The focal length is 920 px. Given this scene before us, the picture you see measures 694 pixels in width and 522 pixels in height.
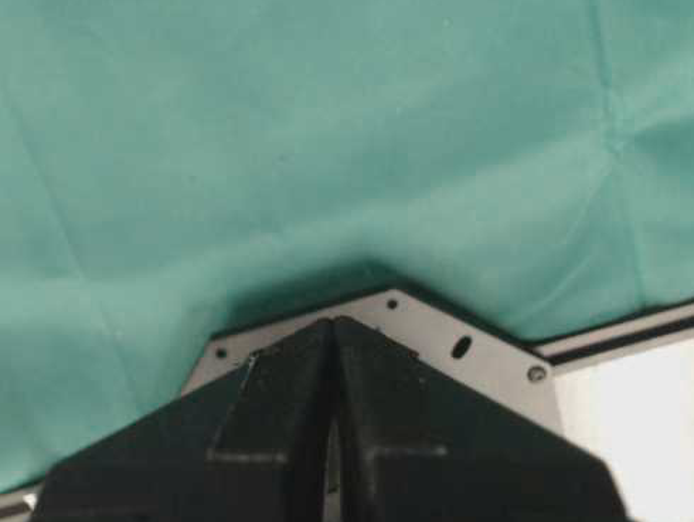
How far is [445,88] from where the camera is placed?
37.3 cm

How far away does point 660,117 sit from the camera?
38.8 centimetres

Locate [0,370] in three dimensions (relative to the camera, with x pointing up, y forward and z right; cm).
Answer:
(-5.0, 41.2, -15.7)

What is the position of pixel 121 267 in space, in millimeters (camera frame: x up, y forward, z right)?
(-3, 394, -97)

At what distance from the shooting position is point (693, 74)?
0.382 meters

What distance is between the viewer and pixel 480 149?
38.5cm

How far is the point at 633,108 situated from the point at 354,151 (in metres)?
0.117

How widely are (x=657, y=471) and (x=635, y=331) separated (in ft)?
0.315

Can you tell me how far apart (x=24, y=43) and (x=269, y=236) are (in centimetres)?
12.2

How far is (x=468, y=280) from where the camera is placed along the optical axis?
1.343ft

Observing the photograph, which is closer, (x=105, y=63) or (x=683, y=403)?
(x=105, y=63)

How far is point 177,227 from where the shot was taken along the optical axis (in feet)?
1.270

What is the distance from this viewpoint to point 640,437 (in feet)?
1.538

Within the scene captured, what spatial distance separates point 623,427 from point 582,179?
143 mm

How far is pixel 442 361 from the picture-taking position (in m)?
0.411

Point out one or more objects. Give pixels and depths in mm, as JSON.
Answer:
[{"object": "metal plate", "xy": [623, 431], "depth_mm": 466}]
